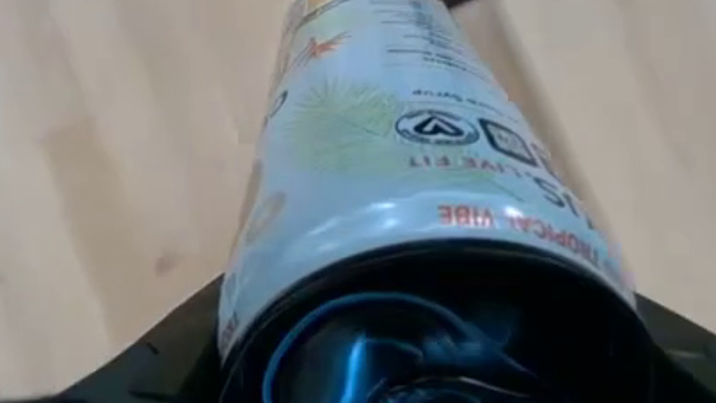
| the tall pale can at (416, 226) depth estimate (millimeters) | 66 |
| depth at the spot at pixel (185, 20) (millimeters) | 438 |
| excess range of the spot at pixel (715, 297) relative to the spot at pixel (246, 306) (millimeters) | 209 |
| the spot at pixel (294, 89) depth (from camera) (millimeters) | 111 |
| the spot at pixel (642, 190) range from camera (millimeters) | 284 |
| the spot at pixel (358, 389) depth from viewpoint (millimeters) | 73 |
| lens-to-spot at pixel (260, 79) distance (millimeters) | 434 |
